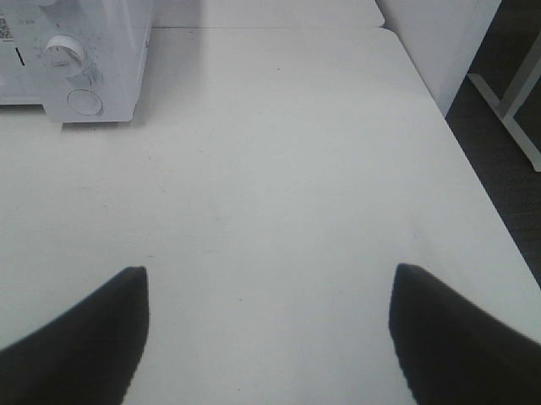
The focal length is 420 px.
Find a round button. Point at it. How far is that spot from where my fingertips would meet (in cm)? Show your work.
Where the fingertips would meet: pixel (270, 295), depth ≈ 12.0 cm
Round button: pixel (83, 101), depth ≈ 47.3 cm
Ahead = object depth - fingertip depth = 47.3 - 12.0 = 35.3 cm
Right of the fingertips ≈ -20.8 cm
Down from the fingertips ≈ -12.5 cm
Distance = sqrt(ahead^2 + right^2 + down^2) = sqrt(35.3^2 + (-20.8)^2 + (-12.5)^2) = 42.8 cm
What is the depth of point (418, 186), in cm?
48.1
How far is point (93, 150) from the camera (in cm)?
49.1
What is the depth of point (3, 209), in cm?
43.0
